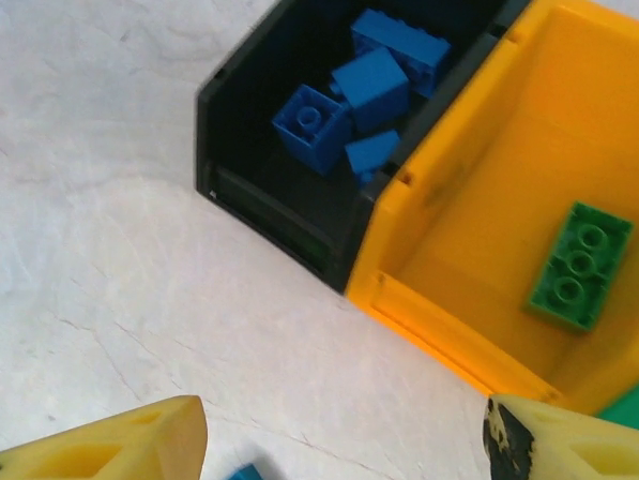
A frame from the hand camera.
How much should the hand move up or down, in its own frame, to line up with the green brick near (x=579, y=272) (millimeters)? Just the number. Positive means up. -30
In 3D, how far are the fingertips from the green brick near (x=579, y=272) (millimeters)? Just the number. 178
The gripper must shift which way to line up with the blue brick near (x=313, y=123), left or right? left
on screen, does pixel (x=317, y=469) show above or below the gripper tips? below
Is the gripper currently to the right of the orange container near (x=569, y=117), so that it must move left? no
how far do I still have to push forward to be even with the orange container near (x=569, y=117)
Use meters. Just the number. 0.187
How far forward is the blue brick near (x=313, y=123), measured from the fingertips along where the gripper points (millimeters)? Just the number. 191
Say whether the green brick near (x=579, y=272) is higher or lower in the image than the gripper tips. higher
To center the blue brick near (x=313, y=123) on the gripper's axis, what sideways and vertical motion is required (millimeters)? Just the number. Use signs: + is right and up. -17, 34
